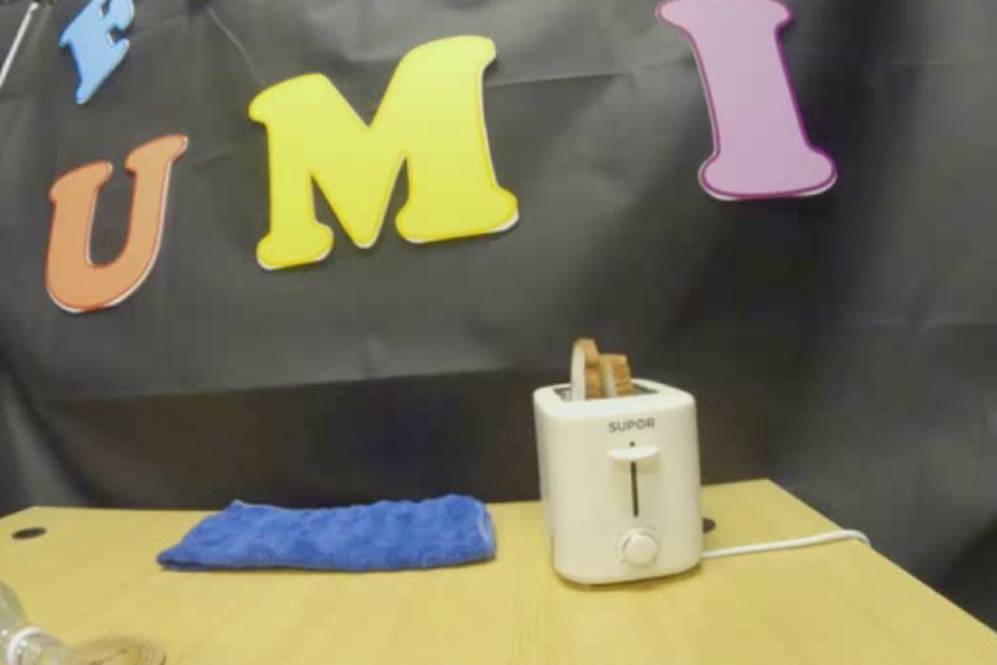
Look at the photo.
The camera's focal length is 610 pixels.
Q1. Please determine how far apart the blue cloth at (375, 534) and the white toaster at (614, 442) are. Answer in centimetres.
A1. 28.7 cm.

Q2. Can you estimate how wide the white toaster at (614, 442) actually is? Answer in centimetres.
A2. 12.6 cm.

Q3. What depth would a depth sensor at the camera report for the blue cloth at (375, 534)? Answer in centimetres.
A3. 60.8 cm.

